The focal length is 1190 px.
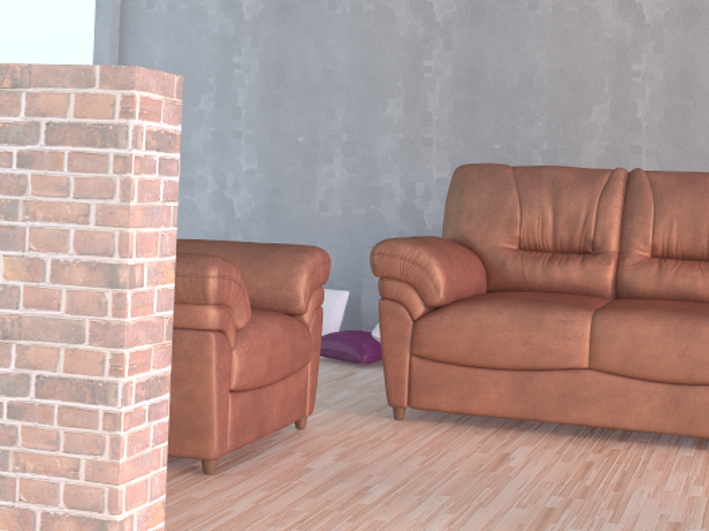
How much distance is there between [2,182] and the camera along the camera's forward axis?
2.55 metres

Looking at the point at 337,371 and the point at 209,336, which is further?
the point at 337,371

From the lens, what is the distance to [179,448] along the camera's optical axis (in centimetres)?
343

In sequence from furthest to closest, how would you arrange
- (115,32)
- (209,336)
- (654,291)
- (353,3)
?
(115,32) → (353,3) → (654,291) → (209,336)

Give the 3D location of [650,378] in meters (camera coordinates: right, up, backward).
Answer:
(1.00, -0.38, -3.98)

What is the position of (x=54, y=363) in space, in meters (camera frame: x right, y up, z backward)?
(-0.62, -0.20, -2.52)

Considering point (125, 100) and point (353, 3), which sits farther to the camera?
point (353, 3)

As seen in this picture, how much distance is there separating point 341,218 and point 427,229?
1.53ft

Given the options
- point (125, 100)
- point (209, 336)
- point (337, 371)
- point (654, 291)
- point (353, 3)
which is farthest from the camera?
point (353, 3)

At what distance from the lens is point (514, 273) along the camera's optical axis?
4730mm

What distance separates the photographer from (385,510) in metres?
3.12

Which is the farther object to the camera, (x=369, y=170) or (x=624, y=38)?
(x=369, y=170)

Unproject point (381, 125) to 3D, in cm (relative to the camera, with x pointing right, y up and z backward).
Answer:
(14, 72, -609)

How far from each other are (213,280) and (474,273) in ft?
5.23

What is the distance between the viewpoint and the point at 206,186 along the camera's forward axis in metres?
6.44

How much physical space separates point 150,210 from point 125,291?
0.18 m

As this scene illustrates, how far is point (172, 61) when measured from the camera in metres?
6.47

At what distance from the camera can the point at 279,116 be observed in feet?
20.6

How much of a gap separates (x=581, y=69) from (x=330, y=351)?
6.01 ft

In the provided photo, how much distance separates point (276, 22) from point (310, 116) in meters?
0.53

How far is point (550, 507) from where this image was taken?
3.20 metres

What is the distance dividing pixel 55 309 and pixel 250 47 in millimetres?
3995

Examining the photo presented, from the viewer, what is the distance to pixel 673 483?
138 inches
